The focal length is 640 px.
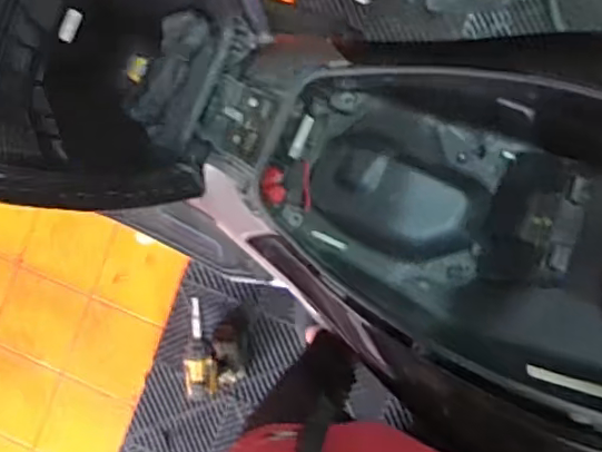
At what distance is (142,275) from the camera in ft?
4.987

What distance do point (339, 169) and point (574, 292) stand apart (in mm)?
340

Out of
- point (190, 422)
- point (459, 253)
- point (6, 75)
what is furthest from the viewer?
point (190, 422)

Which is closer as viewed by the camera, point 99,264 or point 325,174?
point 325,174

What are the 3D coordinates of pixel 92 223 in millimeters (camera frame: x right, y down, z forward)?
(-503, -7, 1544)

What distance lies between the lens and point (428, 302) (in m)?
0.899

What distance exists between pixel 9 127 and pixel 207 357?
79.4cm

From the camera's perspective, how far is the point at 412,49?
1141 millimetres

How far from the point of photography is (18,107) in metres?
0.536

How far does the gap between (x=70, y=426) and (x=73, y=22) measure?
1.230m

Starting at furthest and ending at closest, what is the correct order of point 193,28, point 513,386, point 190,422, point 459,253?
point 190,422 > point 459,253 > point 193,28 > point 513,386

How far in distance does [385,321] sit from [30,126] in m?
0.417

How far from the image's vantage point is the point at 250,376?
1.451 m

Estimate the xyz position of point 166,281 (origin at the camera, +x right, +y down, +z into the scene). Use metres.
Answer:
(-0.315, 0.129, 1.499)

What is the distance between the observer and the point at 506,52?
1.062 meters

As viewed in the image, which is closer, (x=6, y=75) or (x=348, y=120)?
(x=6, y=75)

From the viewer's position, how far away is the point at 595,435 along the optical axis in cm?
60.8

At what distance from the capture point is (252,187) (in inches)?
31.78

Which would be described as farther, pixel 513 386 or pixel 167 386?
pixel 167 386

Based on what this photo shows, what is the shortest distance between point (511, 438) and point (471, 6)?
1042mm

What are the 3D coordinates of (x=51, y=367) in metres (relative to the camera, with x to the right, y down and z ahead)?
(-0.619, 0.352, 1.587)

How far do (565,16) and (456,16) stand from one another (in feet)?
0.738

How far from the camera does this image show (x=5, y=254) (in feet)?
5.154
